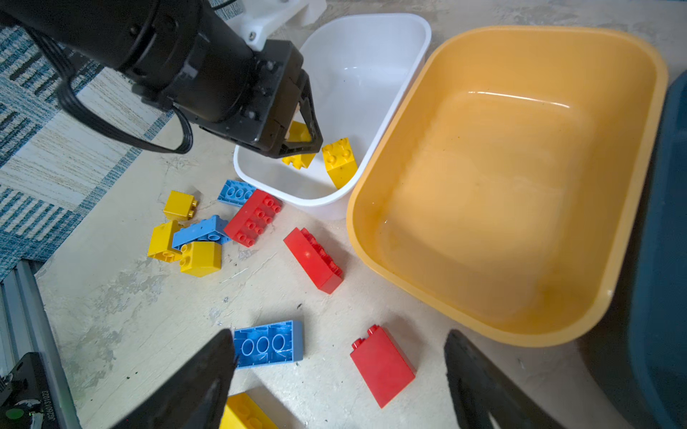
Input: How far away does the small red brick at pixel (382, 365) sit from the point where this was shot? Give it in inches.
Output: Depth: 7in.
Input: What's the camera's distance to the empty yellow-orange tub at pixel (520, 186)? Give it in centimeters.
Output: Looks like 23cm.
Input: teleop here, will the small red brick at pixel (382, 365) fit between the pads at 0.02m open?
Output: No
